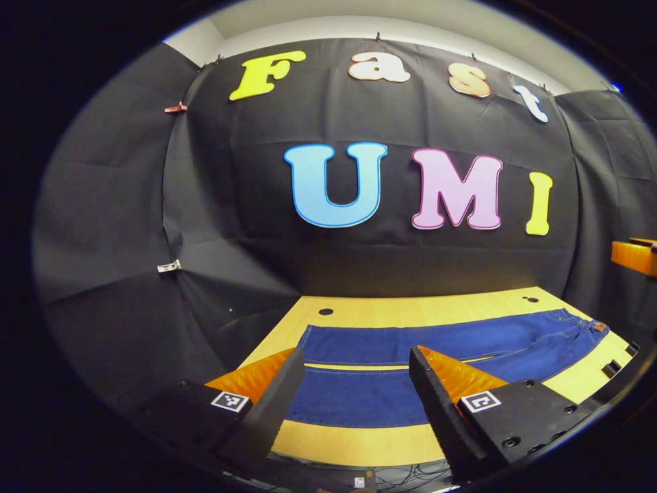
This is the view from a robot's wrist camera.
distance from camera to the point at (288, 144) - 63 cm
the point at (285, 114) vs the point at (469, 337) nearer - The point at (469, 337)
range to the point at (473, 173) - 55 cm
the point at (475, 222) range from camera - 60 cm
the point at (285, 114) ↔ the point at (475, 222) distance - 76 cm
